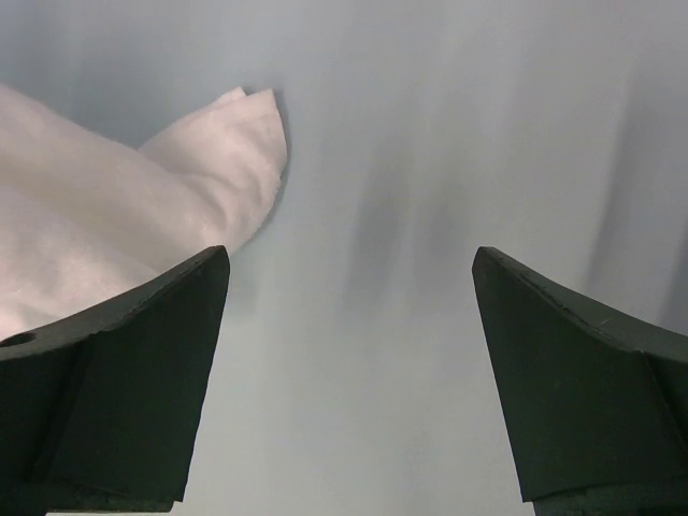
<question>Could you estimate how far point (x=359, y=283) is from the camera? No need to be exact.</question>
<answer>306 millimeters.</answer>
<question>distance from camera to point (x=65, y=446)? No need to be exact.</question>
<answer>66 millimeters.</answer>
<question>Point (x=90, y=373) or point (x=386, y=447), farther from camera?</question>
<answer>Point (x=386, y=447).</answer>
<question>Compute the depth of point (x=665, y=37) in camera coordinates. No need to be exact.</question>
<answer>291 millimeters.</answer>
